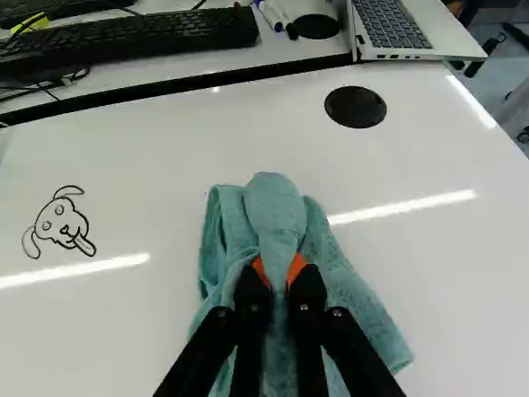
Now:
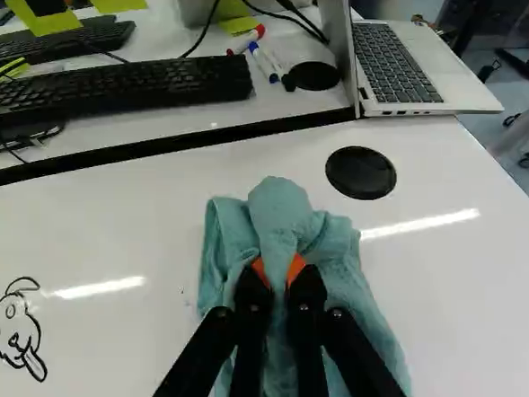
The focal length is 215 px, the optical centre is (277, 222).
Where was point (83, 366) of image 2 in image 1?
[127, 245]
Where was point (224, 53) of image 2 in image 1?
[232, 5]
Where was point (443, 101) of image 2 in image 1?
[432, 47]
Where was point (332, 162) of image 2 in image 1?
[330, 99]
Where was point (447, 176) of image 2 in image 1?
[431, 110]
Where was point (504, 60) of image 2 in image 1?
[510, 34]
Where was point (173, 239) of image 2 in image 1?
[194, 157]
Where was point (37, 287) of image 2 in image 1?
[81, 192]
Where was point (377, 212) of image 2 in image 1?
[368, 137]
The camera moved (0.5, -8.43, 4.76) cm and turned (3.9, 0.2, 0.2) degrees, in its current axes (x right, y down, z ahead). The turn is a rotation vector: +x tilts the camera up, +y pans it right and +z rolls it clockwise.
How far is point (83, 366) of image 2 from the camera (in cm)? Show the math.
Match in image 1: (127, 245)
Lens distortion: too large to triangulate
Depth by eye: about 17.9 cm
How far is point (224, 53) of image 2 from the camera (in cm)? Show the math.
Match in image 1: (232, 5)
Lens distortion: too large to triangulate
Depth by eye: about 41.2 cm
